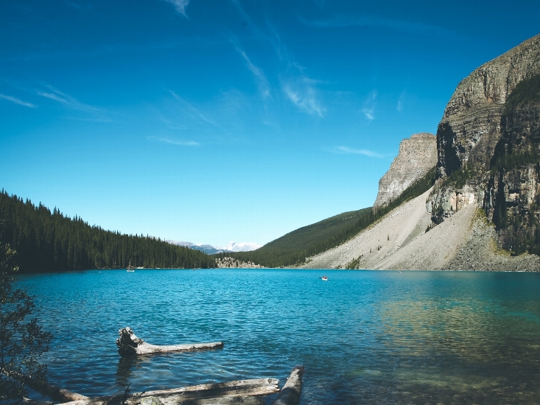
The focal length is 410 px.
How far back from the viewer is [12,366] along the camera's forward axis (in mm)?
13367

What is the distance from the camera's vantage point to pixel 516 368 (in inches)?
782

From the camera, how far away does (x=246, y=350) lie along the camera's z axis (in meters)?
24.8

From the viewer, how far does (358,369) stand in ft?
66.2

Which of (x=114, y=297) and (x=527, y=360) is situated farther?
(x=114, y=297)

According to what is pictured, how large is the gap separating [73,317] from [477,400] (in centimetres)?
3419

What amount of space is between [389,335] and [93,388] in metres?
19.6

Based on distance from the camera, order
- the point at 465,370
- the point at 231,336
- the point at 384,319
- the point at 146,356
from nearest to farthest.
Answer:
the point at 465,370
the point at 146,356
the point at 231,336
the point at 384,319

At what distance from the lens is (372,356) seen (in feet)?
74.9

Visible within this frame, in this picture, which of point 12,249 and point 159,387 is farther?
point 159,387

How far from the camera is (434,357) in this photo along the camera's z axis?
22158mm

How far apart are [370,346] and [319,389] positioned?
9191 millimetres

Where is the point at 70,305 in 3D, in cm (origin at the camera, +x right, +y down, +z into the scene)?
(-2229, 1164, 4711)

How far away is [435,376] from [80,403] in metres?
14.7

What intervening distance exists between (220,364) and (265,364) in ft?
7.64

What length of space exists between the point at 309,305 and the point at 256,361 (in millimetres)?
29621

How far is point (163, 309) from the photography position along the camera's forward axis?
45.0 m

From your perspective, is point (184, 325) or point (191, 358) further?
point (184, 325)

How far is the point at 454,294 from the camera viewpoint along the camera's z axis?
61601 mm

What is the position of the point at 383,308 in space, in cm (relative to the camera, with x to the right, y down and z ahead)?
(1255, 1178, 4463)

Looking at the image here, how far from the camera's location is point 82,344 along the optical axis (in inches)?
1031

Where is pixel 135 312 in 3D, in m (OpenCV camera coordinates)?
(-13.62, 11.21, 42.33)

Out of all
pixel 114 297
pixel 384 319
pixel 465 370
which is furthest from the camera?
pixel 114 297
